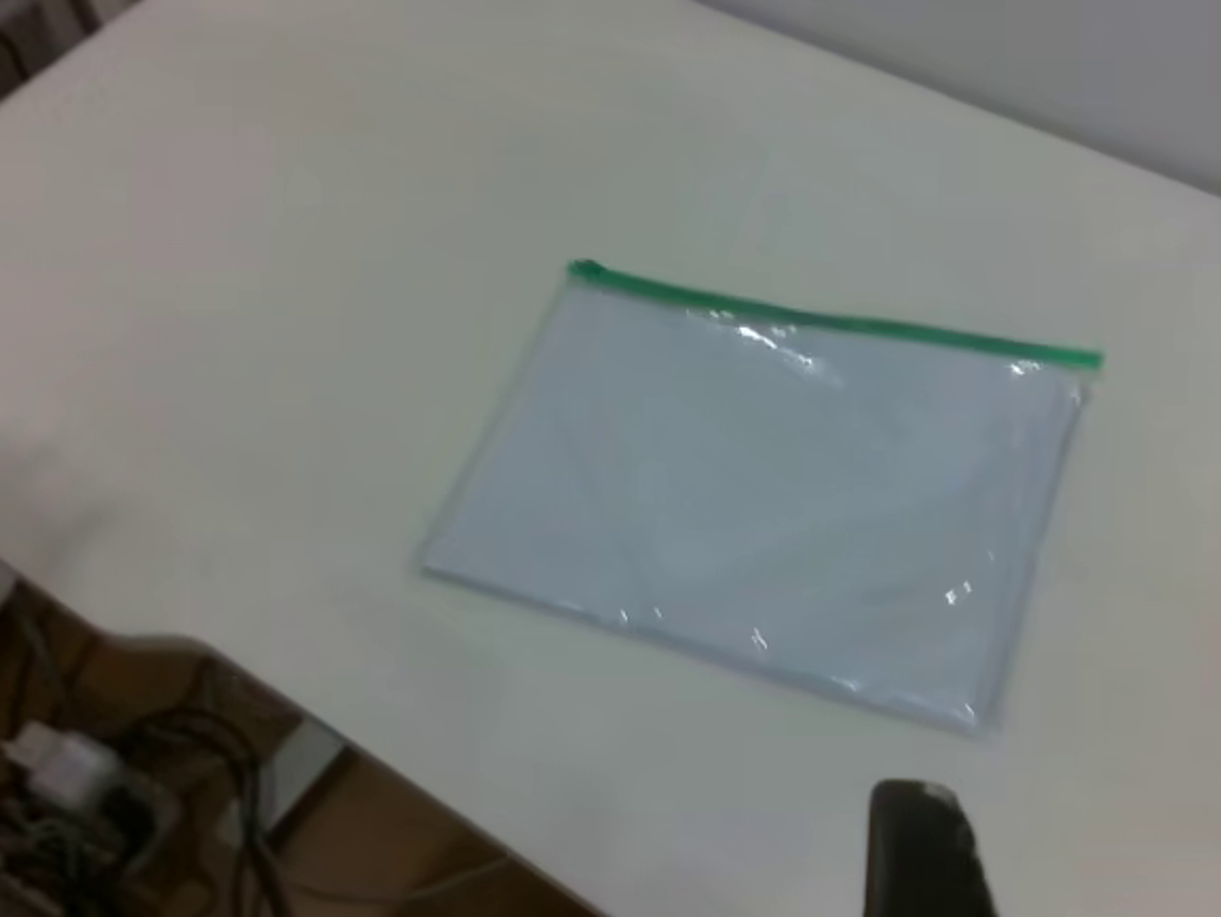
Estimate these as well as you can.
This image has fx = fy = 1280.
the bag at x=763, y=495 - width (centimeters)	30.6
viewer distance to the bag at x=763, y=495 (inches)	27.2
